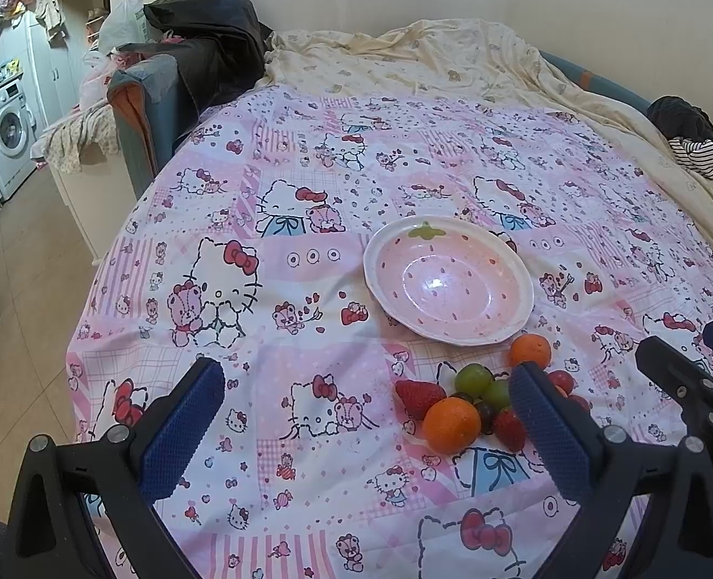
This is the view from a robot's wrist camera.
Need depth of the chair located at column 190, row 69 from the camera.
53.7 centimeters
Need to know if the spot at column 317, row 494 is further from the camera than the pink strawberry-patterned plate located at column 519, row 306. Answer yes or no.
no
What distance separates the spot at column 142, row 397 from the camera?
21.7 centimeters
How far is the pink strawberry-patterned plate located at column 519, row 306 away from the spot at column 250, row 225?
33.0 centimeters
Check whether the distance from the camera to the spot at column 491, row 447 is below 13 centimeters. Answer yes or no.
no
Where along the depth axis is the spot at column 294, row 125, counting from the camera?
60.6 centimeters
